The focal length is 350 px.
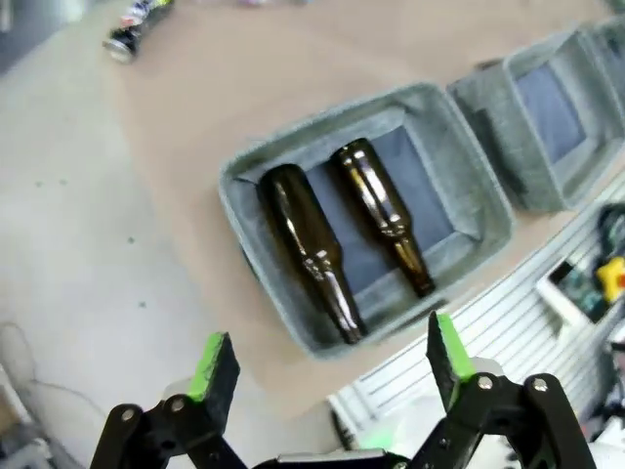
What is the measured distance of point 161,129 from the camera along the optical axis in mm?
400

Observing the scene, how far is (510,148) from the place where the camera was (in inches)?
15.42

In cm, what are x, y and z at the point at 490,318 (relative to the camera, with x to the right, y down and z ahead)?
(32.7, 14.3, 58.5)

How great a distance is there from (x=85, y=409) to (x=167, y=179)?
76.9cm

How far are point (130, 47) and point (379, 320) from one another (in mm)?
459

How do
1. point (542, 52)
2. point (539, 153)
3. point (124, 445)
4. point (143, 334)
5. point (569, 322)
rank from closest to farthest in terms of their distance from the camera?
point (124, 445)
point (539, 153)
point (542, 52)
point (569, 322)
point (143, 334)

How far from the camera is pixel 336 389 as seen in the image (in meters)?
0.41

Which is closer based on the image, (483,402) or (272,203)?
(483,402)

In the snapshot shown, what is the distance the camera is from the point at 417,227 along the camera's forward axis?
0.43 metres

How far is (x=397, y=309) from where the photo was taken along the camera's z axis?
39.4cm

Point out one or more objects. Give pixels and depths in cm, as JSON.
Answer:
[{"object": "crushed dark can", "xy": [132, 23], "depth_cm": 35.5}, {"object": "Bottle basket", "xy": [245, 187], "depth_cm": 39.5}]

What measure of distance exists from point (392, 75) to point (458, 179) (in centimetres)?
16.9

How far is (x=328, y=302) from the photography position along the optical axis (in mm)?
344

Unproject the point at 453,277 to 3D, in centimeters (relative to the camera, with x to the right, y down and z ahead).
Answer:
(16.0, 4.3, 38.1)

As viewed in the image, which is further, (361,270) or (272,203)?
(361,270)

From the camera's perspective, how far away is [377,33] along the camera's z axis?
17.60 inches

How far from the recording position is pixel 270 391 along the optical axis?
15.86 inches

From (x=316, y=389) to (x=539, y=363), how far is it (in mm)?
497
